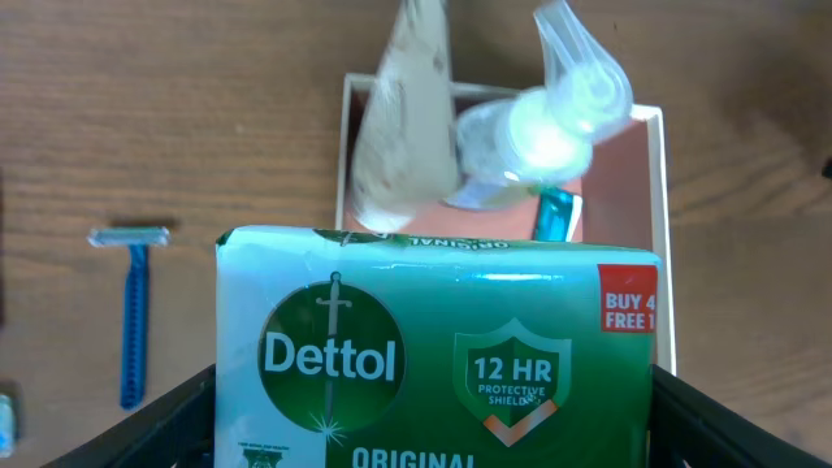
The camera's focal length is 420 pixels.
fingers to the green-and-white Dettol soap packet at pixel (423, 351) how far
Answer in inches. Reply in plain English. Straight-line range from the fingertips to the green-and-white Dettol soap packet at pixel (423, 351): 0.9 in.
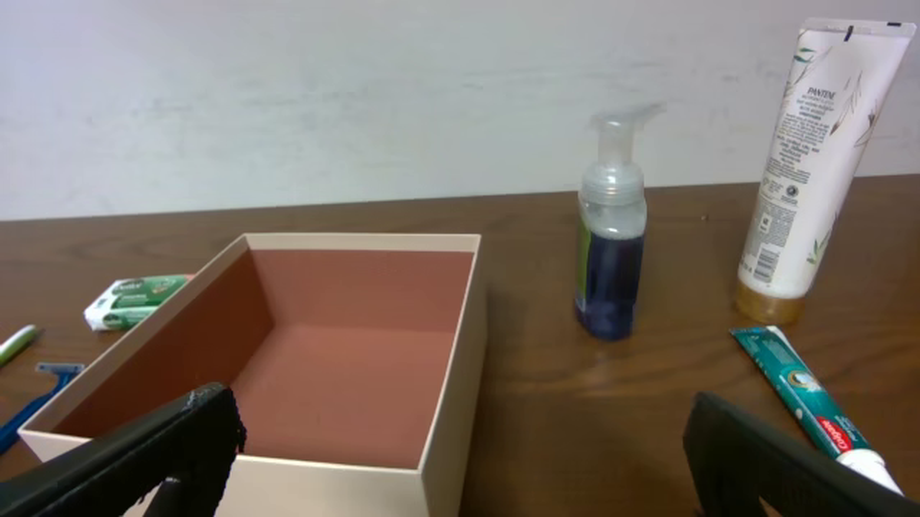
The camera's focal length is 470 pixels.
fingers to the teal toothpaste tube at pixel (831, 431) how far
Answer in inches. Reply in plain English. Straight-line range from the fingertips to the teal toothpaste tube at pixel (831, 431): 10.5 in.
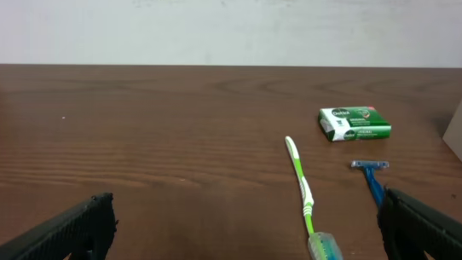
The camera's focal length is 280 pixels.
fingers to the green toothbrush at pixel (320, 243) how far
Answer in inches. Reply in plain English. Straight-line range from the fingertips to the green toothbrush at pixel (320, 243): 7.5 in.
